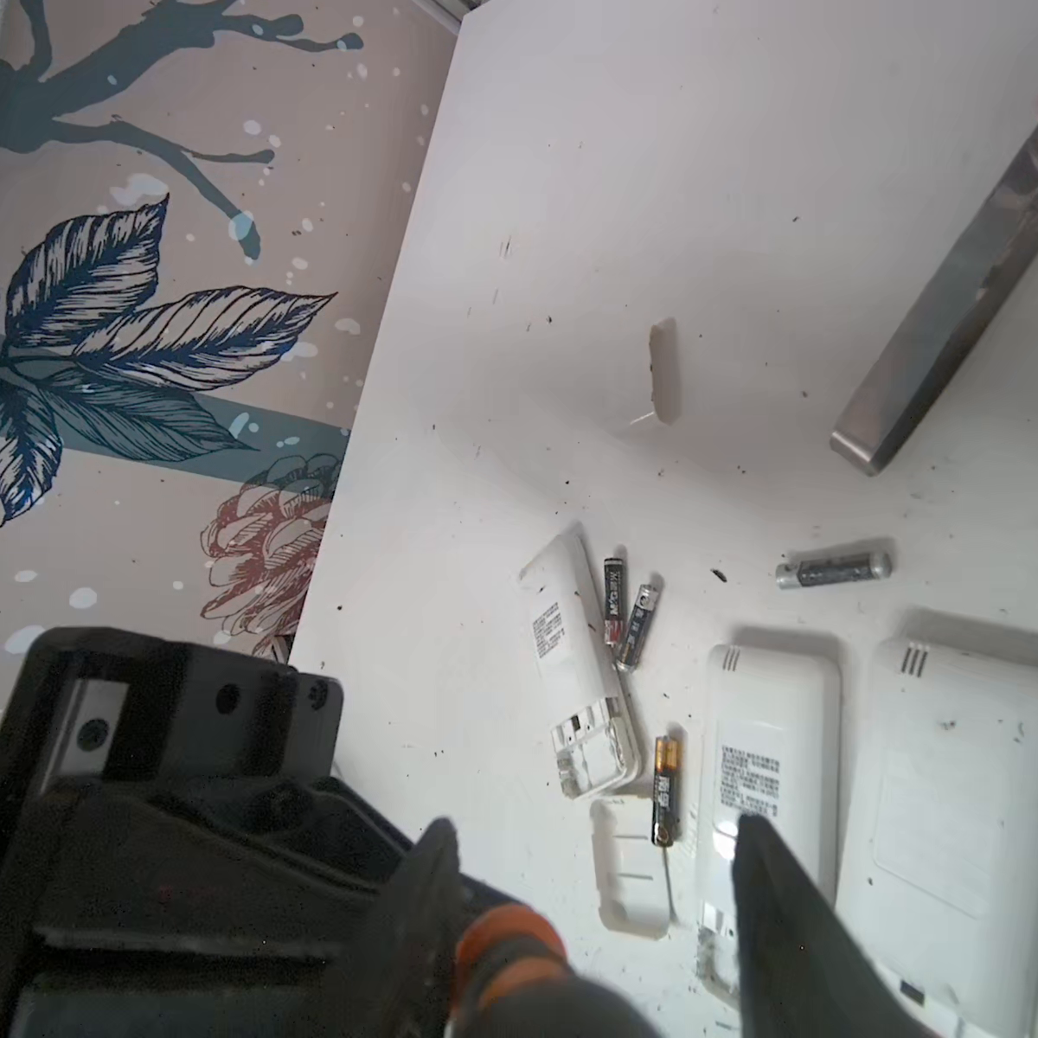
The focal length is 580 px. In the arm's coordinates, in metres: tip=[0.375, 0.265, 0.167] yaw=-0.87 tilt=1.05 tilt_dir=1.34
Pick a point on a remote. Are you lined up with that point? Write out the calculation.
Remote: at (581, 664)
Going straight down, the gripper lands at: (903, 773)
Error right in the picture ≈ -0.154 m
Error up in the picture ≈ 0.039 m
Picture right, in the arm's axes = (cos(yaw), sin(yaw)) = (cos(-0.87), sin(-0.87)) = (0.645, -0.764)
Picture up, in the arm's axes = (-sin(yaw), cos(yaw)) = (0.764, 0.645)
Move = error right × picture right + error up × picture up = -0.154 × (0.645, -0.764) + 0.039 × (0.764, 0.645) = (-0.070, 0.143) m
Goal = tip + move = (0.375, 0.265) + (-0.070, 0.143) = (0.305, 0.408) m
Length of the move = √((-0.070)² + 0.143²) = 0.159 m
Lined up (within 0.02 m)? 0.159 ≥ 0.02, so no
